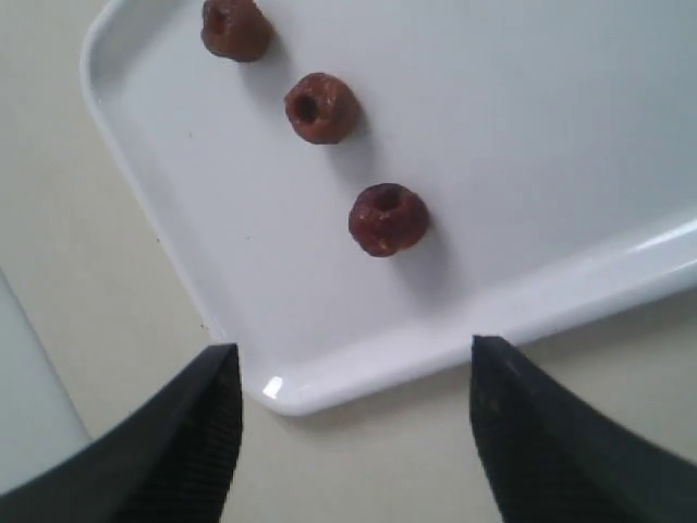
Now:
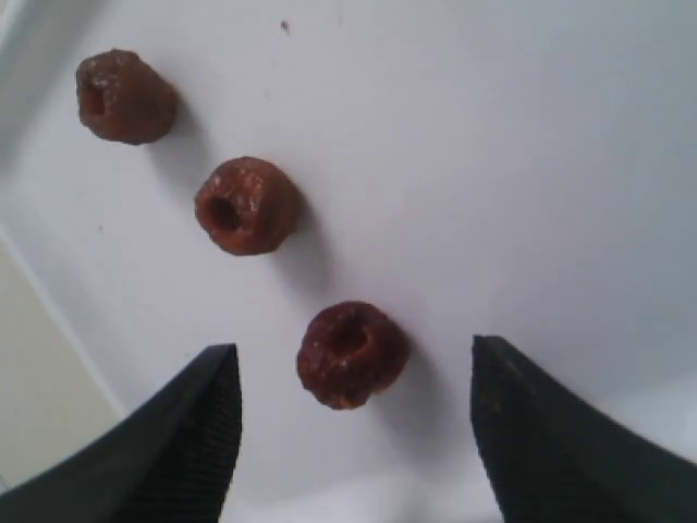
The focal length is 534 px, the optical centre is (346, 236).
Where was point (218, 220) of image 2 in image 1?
[301, 114]
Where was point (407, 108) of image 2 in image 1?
[445, 39]
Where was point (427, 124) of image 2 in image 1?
[458, 51]
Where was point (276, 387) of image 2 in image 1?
[321, 261]
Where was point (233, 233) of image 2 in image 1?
[312, 123]
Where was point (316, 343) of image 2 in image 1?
[364, 204]
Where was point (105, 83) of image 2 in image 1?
[227, 11]
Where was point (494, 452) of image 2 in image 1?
on the gripper
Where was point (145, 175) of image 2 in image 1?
[237, 92]
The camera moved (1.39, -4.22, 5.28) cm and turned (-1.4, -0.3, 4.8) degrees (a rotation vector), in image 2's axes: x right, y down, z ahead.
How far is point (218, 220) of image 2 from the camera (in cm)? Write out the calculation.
In image 1: (301, 114)
Lens distortion: small
With the camera's turn undone = (301, 114) rotated by (1.4, 0.3, -4.8) degrees = (293, 104)
Parallax in y = 104 - 220 = -116 px
Pixels from centre = 104 - 236 = -132 px
Depth = (focal length * move down - pixels from centre * move ahead) / parallax = (534 * (-4.22) - (-132) * 5.28) / (-116) = (-2253.48 - (-696.96)) / (-116) = -1556.52 / (-116) = 13.4 cm
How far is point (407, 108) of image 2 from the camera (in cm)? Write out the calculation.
In image 1: (445, 39)
Lens distortion: small
With the camera's turn undone = (445, 39) rotated by (1.4, 0.3, -4.8) degrees = (431, 16)
Parallax in y = 16 - 108 = -92 px
Pixels from centre = 16 - 236 = -220 px
Depth = (focal length * move down - pixels from centre * move ahead) / parallax = (534 * (-4.22) - (-220) * 5.28) / (-92) = (-2253.48 - (-1161.6)) / (-92) = -1091.88 / (-92) = 11.9 cm
